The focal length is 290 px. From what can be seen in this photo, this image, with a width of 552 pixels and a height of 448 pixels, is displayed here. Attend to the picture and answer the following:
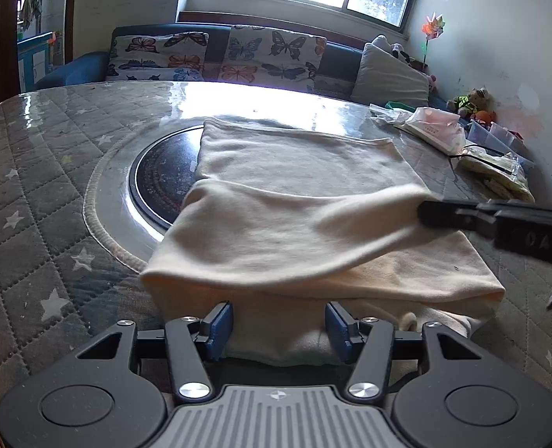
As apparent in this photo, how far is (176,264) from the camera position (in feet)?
0.497

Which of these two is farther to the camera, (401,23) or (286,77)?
(401,23)

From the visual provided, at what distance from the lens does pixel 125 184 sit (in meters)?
0.259

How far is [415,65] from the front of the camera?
79.26 inches

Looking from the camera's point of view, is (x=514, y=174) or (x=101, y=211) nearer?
(x=101, y=211)

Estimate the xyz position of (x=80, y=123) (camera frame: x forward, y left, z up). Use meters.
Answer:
(0.340, 0.289, 0.152)

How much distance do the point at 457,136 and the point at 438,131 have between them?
41 mm

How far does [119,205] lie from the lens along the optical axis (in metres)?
0.236

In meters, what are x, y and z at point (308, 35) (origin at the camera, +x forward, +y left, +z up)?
(1.567, -0.202, 1.209)

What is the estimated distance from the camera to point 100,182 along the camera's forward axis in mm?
252

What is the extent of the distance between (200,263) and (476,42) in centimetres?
249.3

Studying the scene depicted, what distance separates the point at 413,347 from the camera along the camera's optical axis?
0.085m

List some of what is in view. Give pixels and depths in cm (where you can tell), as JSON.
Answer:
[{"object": "dark round inset", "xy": [165, 173], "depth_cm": 28.4}, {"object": "sofa cushions", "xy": [239, 60], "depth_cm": 157.1}, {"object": "quilted table", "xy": [36, 181], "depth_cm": 23.2}, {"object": "cream garment", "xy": [301, 181], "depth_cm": 31.0}, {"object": "thin black cable", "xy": [491, 164]}]

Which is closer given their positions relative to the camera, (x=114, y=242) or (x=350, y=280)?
(x=350, y=280)

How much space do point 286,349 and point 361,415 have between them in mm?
101

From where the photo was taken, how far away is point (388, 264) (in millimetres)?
217

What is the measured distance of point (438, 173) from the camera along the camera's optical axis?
42.0cm

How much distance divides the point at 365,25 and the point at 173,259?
9.548 feet
